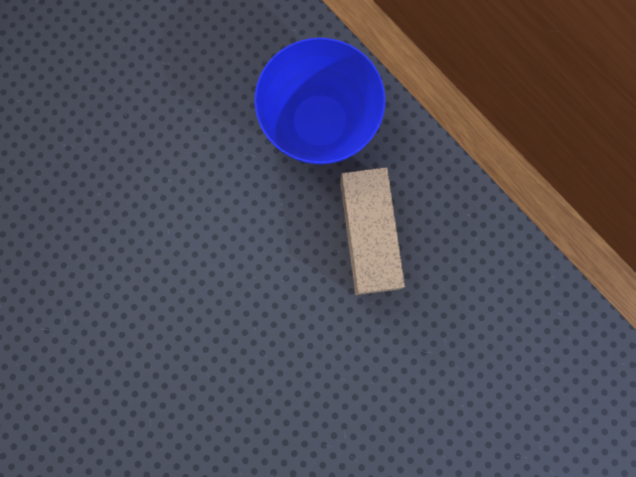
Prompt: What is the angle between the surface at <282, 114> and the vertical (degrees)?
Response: approximately 40°

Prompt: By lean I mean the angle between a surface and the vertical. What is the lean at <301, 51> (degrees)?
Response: approximately 16°

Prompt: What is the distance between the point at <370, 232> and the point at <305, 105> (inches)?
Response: approximately 8.4 inches

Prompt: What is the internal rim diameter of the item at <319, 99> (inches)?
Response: approximately 6.4 inches

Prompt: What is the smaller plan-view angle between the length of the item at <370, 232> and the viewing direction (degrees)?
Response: approximately 7°

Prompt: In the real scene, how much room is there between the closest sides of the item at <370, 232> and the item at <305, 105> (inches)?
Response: approximately 0.6 inches

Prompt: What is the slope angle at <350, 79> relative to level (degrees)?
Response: approximately 56°

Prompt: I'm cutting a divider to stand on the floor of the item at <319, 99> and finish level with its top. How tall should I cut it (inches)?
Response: approximately 3.1 inches

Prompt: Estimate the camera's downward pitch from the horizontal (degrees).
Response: approximately 82°

